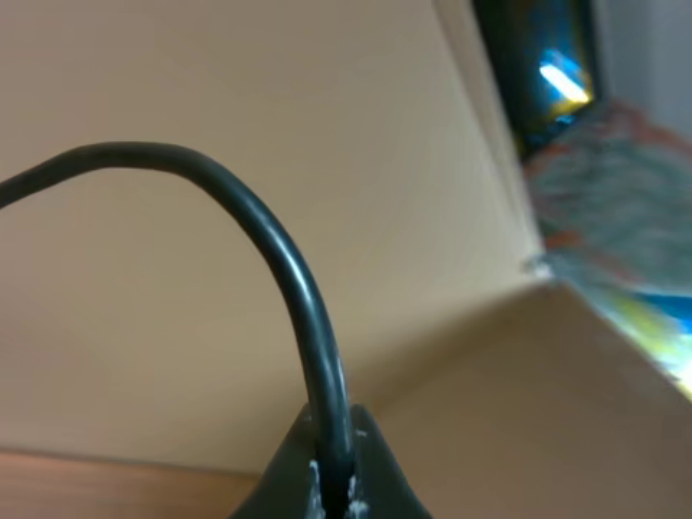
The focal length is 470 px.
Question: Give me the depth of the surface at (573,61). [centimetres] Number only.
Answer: 232.7

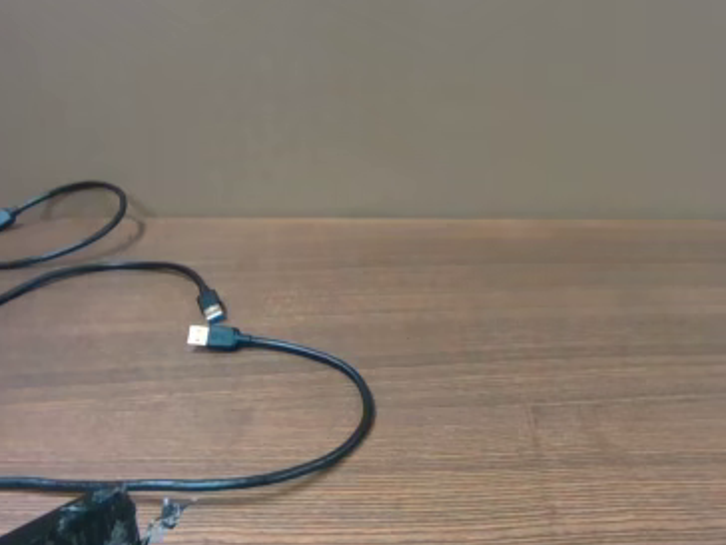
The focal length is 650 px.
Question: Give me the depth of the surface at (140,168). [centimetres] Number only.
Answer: 62.9

